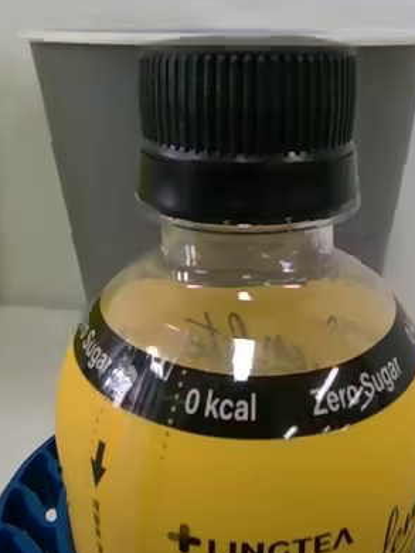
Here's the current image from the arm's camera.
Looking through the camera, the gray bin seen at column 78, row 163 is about 9.8 in away.
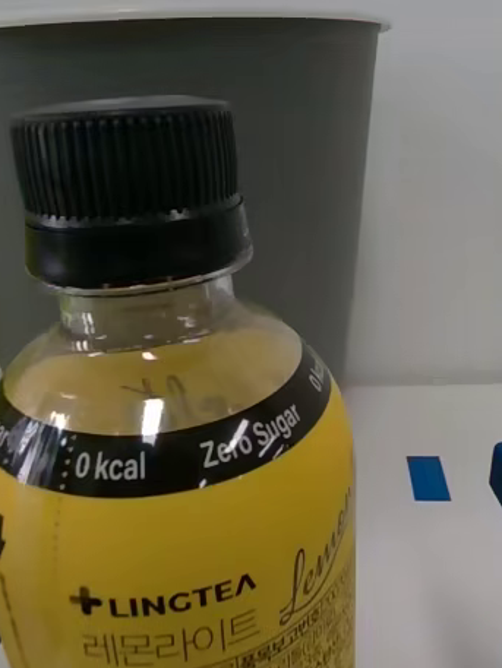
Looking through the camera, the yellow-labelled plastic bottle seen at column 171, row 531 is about 2.7 in away.
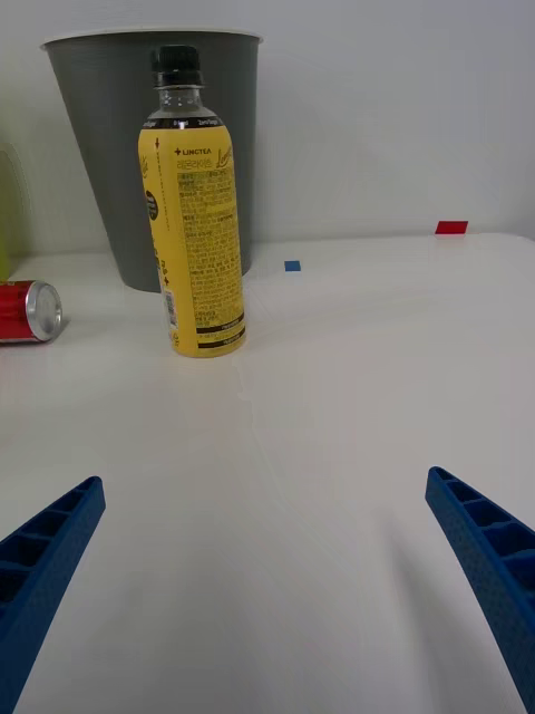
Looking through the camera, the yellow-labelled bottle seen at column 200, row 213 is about 11.3 in away.
